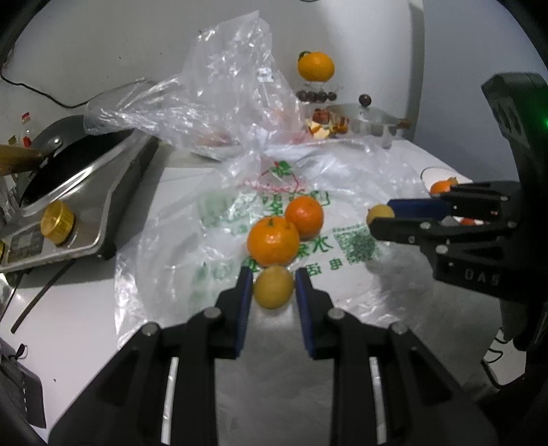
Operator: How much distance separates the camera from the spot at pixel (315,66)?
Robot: I'd estimate 40.5 centimetres.
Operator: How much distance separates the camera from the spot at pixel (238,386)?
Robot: I'd estimate 10.5 centimetres.
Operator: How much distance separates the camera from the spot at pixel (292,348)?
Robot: I'd estimate 12.6 centimetres.
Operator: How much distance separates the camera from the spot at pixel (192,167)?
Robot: I'd estimate 34.1 centimetres.
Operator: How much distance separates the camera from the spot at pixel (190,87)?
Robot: I'd estimate 21.9 centimetres.
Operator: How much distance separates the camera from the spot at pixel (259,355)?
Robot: I'd estimate 12.3 centimetres.
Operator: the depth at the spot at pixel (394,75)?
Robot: I'd estimate 58.5 centimetres.
